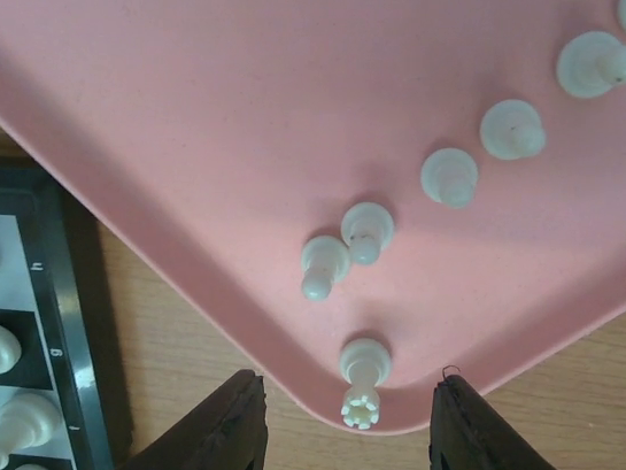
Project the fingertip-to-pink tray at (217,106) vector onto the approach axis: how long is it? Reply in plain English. Roughly 2.4 inches ahead of the tips.
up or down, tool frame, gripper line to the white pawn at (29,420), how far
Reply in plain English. Roughly 2.0 inches down.
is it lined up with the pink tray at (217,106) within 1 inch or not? no
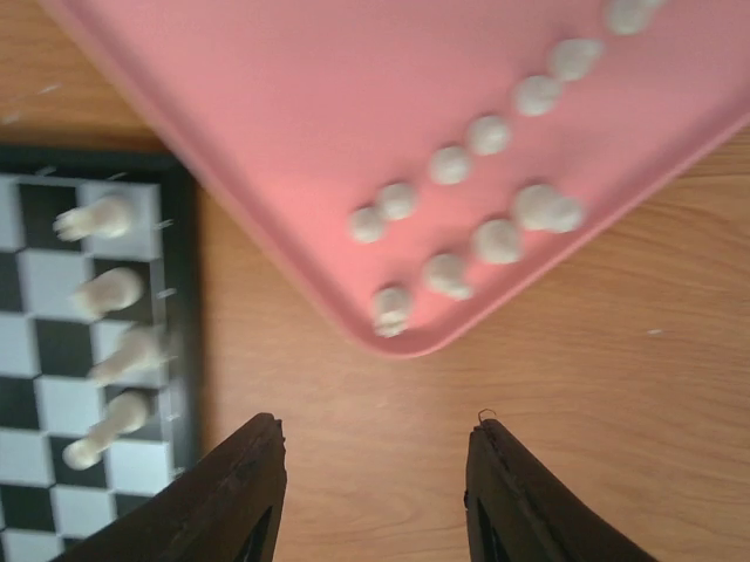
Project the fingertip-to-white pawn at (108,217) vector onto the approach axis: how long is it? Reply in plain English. Roughly 4.4 inches ahead of the tips.
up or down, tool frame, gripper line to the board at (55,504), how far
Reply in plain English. Roughly 5.6 inches down.
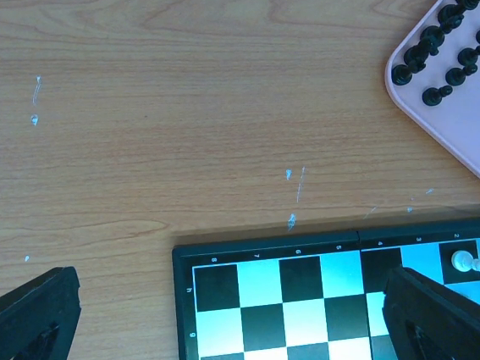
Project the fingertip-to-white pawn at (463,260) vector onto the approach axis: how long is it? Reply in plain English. Roughly 5.0 inches ahead of the tips.
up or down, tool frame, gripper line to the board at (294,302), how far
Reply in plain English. Roughly 4.7 inches down.
